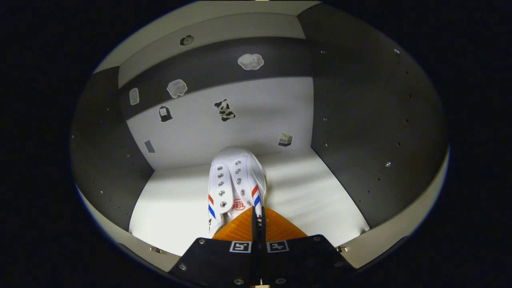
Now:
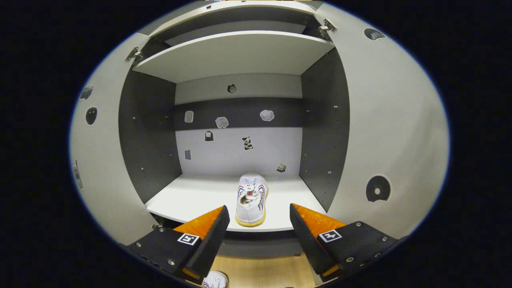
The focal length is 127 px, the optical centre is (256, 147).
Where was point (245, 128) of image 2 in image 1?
[215, 87]
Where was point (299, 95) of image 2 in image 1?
[299, 35]
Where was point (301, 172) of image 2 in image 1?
[316, 145]
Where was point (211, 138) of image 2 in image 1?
[168, 116]
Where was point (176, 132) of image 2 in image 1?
[127, 121]
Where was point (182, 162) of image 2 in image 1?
[147, 157]
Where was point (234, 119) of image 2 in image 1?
[196, 79]
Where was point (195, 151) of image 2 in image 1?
[156, 139]
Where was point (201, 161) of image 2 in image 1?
[168, 150]
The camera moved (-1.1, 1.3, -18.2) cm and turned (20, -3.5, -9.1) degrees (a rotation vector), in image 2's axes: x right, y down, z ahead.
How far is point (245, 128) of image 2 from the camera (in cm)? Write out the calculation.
Same point in image 1: (215, 87)
Lens distortion: too large to triangulate
Depth ≈ 44.1 cm
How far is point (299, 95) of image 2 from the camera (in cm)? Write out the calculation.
Same point in image 1: (299, 35)
Lens distortion: too large to triangulate
Depth ≈ 41.0 cm
